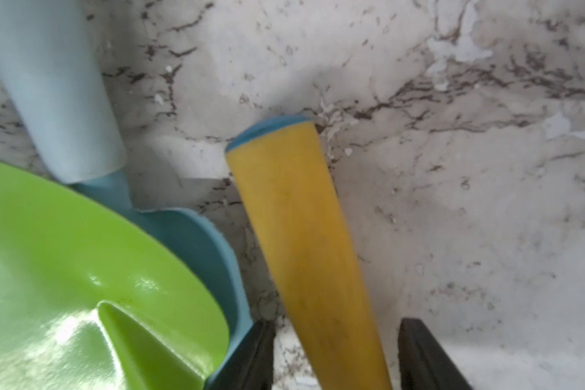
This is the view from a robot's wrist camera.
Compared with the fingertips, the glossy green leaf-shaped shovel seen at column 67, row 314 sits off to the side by 0.082 meters to the left.
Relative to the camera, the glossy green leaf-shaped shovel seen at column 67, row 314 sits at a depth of 0.092 meters.
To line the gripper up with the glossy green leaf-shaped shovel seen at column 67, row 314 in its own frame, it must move 0.010 meters up.
